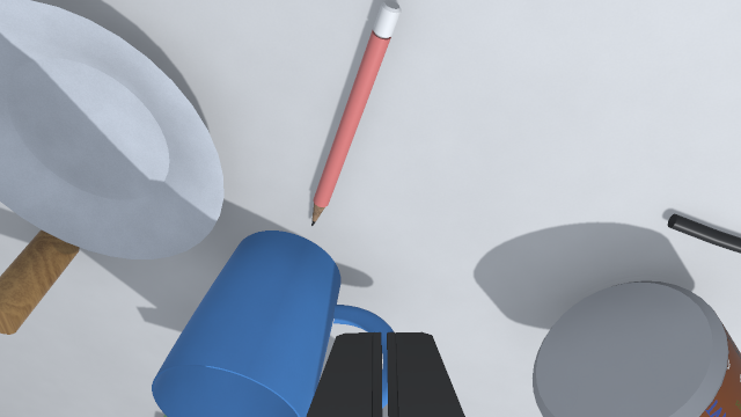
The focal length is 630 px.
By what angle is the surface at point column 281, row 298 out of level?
Around 86°.
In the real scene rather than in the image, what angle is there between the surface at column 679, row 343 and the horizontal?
Around 90°.
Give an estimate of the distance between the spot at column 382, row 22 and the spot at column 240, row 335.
Around 14.4 centimeters.
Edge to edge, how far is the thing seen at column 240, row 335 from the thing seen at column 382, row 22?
Around 1.4 centimeters.
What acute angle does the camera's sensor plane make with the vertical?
Around 47°.
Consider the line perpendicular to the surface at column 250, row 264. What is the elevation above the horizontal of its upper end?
Around 5°.
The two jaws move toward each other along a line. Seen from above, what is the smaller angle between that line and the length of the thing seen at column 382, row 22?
Around 71°.
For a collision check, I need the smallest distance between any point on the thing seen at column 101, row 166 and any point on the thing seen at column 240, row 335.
Around 1.7 centimeters.
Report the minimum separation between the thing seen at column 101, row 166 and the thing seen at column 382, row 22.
Around 4.2 centimeters.
